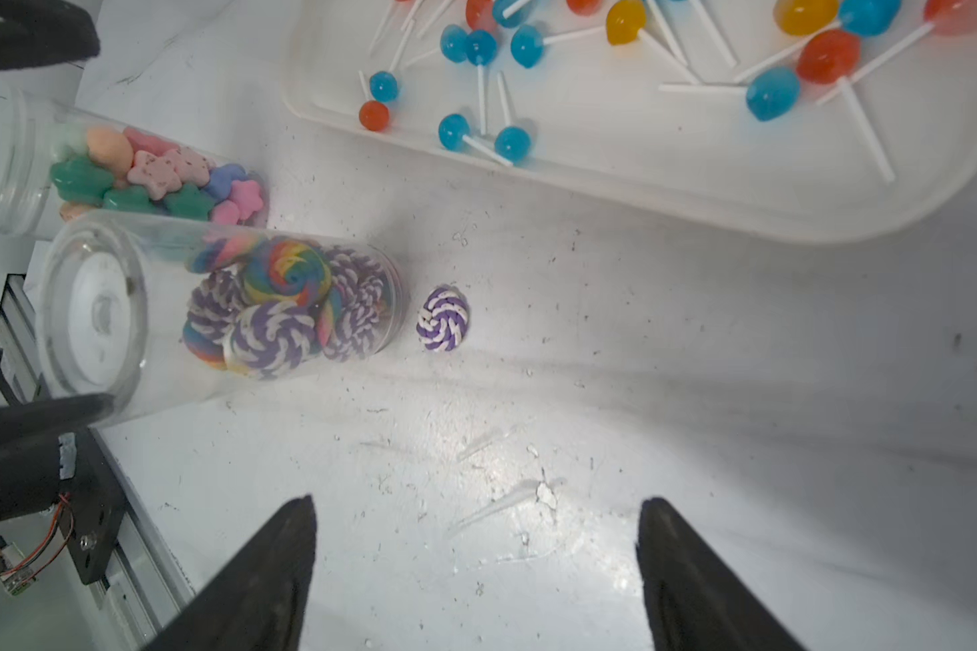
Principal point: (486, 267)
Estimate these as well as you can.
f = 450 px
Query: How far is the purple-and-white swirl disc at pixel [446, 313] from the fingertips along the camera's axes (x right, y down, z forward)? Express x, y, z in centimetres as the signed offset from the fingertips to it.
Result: (-1.3, -3.2, 10.5)
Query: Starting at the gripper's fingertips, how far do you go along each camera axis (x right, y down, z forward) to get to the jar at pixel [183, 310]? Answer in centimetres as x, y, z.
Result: (-8.3, -3.9, 3.2)
